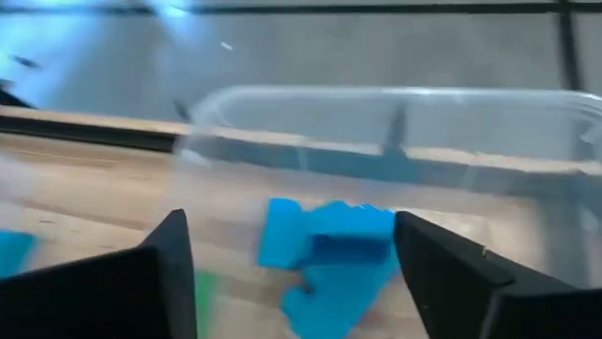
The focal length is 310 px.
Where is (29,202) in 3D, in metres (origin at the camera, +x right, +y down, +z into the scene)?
(-0.343, 0.042, 0.395)

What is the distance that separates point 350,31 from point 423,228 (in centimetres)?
168.0

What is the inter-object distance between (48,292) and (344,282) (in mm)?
206

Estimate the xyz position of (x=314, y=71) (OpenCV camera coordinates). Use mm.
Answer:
(65, -478, 1526)

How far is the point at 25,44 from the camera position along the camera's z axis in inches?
81.77

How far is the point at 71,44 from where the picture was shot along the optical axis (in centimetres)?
199.2

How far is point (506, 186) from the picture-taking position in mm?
291

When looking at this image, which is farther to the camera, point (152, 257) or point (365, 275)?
point (365, 275)

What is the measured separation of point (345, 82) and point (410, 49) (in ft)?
1.149

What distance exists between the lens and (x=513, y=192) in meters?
0.289

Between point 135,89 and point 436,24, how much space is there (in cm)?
159.1

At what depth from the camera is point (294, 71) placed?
5.084ft

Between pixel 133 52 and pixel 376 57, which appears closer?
pixel 376 57

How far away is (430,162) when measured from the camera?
0.319 meters

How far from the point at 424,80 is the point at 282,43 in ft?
2.467

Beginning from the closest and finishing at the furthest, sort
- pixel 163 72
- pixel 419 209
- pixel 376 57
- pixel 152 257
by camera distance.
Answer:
pixel 152 257 → pixel 419 209 → pixel 376 57 → pixel 163 72

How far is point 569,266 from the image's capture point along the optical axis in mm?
249

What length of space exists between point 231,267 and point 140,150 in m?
0.201

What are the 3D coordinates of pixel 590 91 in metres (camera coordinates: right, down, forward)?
(1.137, -0.306, 1.206)

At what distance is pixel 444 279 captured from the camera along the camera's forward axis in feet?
0.239

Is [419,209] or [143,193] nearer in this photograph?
[419,209]

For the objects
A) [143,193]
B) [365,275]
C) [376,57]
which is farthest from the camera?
[376,57]

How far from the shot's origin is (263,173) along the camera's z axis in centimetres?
35.2
